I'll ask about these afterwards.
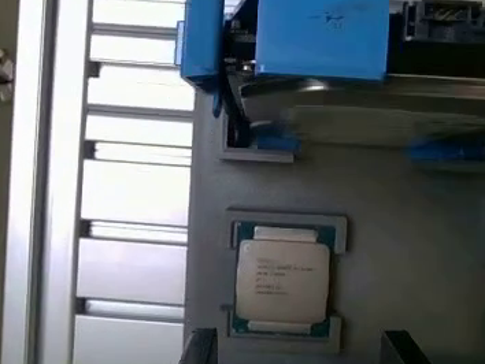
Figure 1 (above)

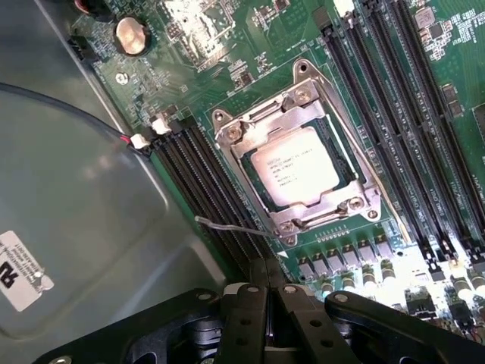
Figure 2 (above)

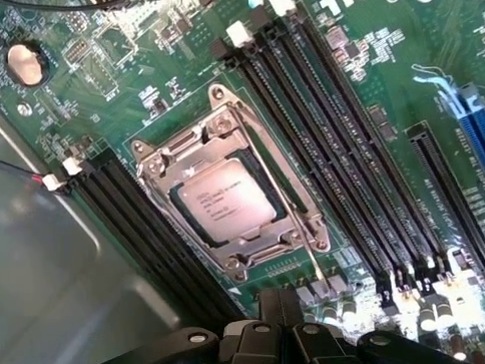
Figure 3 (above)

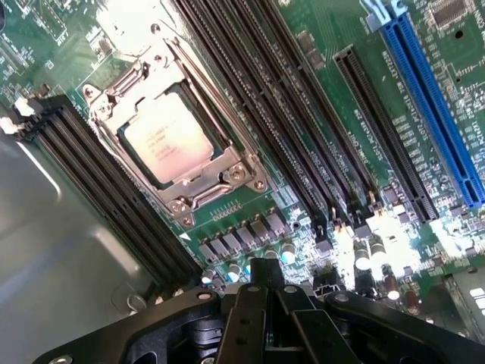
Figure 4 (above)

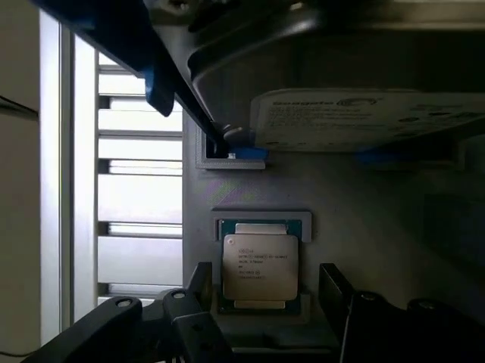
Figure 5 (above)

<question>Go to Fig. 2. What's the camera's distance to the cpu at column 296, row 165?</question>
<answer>The cpu at column 296, row 165 appears at a camera distance of 17.3 centimetres.</answer>
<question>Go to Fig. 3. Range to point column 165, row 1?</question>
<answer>The camera sees point column 165, row 1 at a depth of 17.4 centimetres.</answer>
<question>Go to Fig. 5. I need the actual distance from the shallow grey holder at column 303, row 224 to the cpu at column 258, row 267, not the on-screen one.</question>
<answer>The actual distance between the shallow grey holder at column 303, row 224 and the cpu at column 258, row 267 is close to 3.4 centimetres.</answer>
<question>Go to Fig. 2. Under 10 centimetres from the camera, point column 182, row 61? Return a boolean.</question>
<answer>False</answer>
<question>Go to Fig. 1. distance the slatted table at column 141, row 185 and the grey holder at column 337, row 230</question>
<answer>The distance separating the slatted table at column 141, row 185 and the grey holder at column 337, row 230 is roughly 9.8 centimetres.</answer>
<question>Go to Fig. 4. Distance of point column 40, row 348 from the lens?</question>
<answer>In camera coordinates, point column 40, row 348 has a depth of 15.7 centimetres.</answer>
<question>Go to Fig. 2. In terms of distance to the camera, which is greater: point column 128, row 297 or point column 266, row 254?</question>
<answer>Of point column 128, row 297 and point column 266, row 254, the more remote from the camera is point column 266, row 254.</answer>
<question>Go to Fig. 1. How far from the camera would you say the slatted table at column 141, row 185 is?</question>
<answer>The distance from the camera to the slatted table at column 141, row 185 is 26.7 centimetres.</answer>
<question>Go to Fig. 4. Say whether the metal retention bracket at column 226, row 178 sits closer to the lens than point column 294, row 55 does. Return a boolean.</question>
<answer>False</answer>
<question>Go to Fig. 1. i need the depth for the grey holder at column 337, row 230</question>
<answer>The grey holder at column 337, row 230 has a depth from the camera of 24.6 centimetres.</answer>
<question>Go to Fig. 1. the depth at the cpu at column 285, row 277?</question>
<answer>Along the camera's viewing axis, the cpu at column 285, row 277 is 24.4 centimetres out.</answer>
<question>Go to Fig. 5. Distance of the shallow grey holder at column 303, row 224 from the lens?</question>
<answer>The z-distance from the camera to the shallow grey holder at column 303, row 224 is 16.5 centimetres.</answer>
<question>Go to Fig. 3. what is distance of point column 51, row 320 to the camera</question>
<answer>As far as I can tell, point column 51, row 320 is 20.3 centimetres from the camera.</answer>
